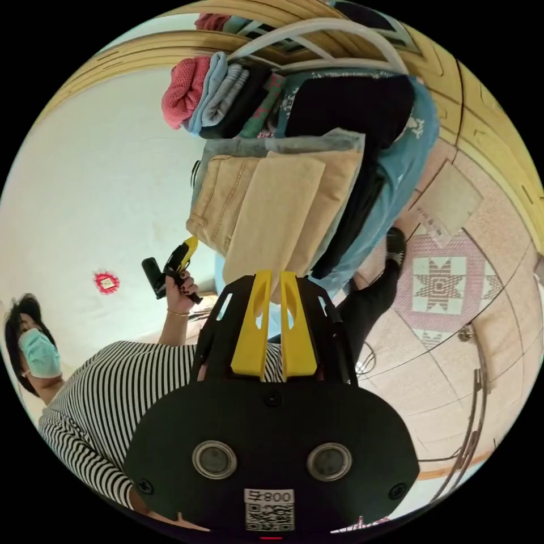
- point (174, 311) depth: 0.359 metres
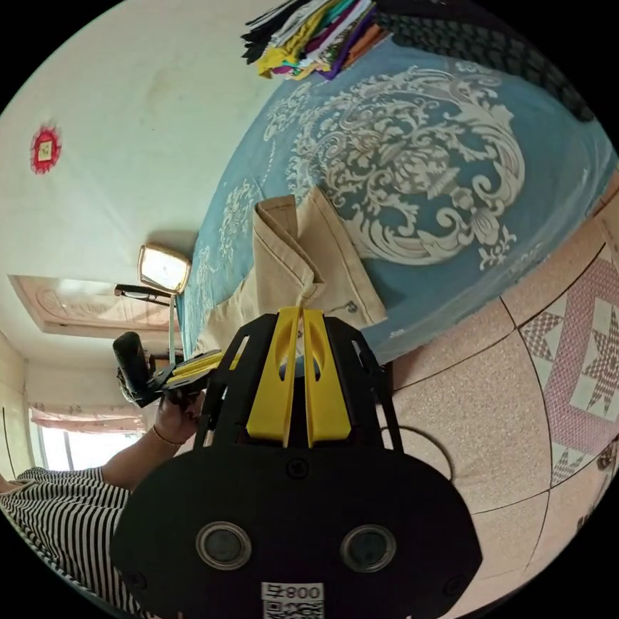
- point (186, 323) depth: 1.089 metres
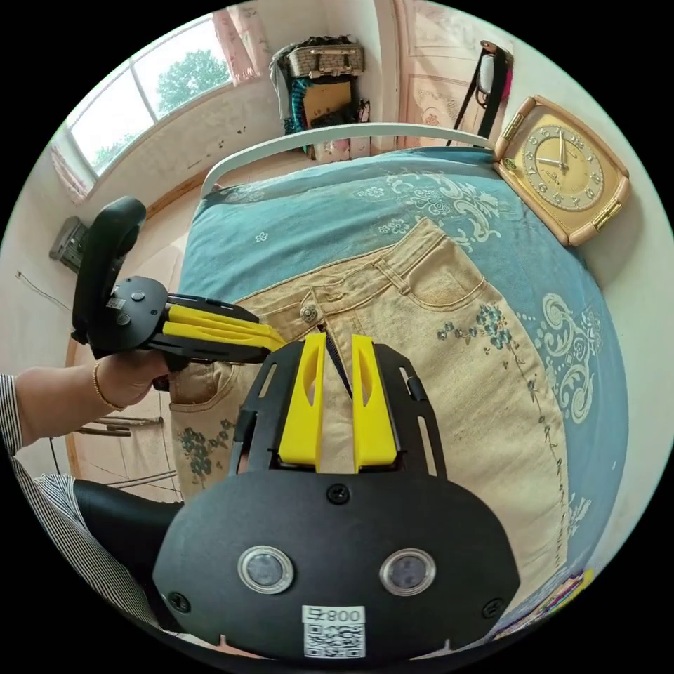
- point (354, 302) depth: 0.229 metres
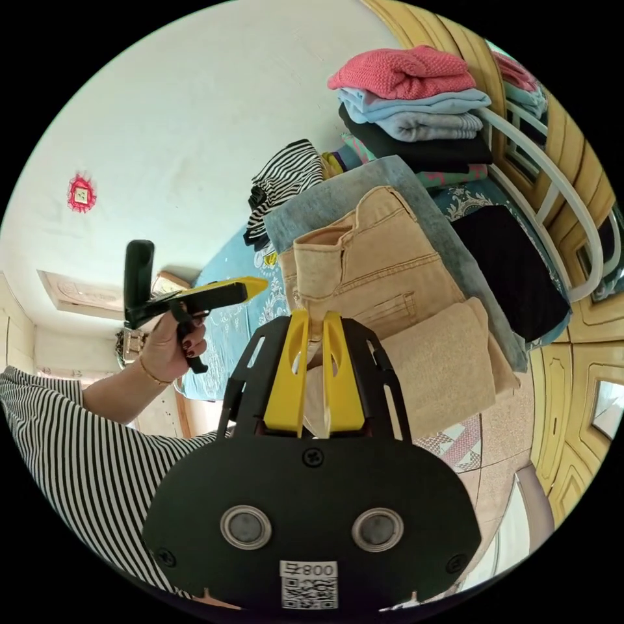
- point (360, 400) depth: 0.067 metres
